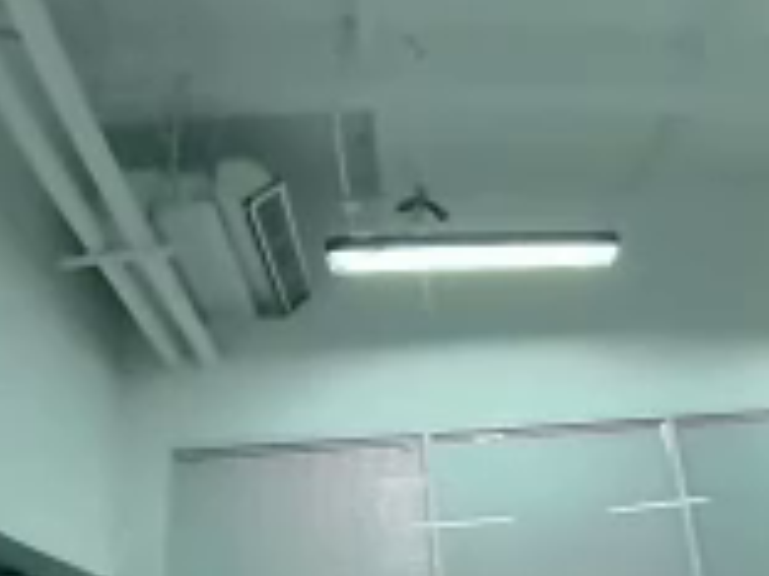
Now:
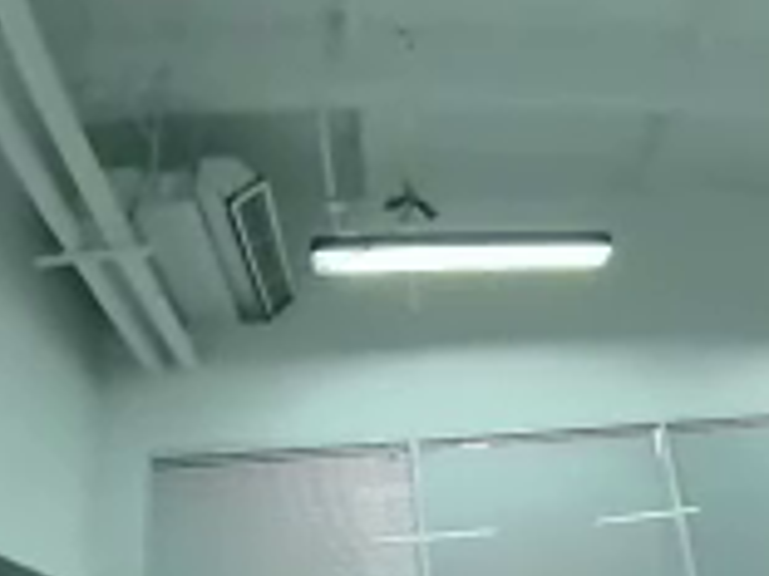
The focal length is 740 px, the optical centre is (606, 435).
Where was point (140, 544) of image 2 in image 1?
[162, 533]
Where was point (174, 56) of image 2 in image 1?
[192, 62]
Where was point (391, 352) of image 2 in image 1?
[406, 347]
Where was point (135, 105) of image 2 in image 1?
[154, 109]
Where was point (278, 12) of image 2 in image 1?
[292, 18]
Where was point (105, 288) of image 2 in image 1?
[128, 287]
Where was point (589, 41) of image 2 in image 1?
[597, 44]
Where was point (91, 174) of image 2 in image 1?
[111, 179]
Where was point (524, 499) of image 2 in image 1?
[534, 491]
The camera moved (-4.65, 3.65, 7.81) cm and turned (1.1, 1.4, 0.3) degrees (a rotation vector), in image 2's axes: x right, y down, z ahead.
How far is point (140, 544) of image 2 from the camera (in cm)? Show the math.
Same point in image 1: (162, 533)
Lens distortion: too large to triangulate
Depth by eye ≈ 278.6 cm
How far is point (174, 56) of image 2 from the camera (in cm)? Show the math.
Same point in image 1: (192, 62)
Lens distortion: too large to triangulate
Depth by eye ≈ 239.4 cm
